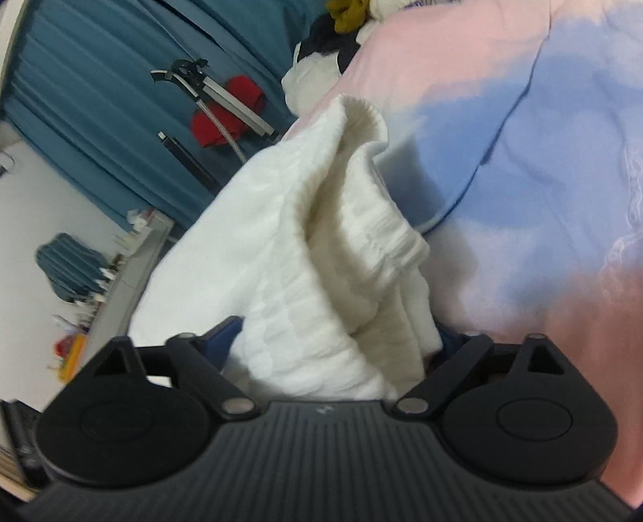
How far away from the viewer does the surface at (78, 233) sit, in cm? approx. 145.7 cm
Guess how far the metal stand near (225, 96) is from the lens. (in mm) approx. 1098 mm
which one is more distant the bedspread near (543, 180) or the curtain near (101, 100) the curtain
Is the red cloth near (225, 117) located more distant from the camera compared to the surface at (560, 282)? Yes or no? yes
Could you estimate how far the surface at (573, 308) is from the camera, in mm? approx. 95 mm
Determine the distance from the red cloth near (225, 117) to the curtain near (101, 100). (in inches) approx. 34.1 in
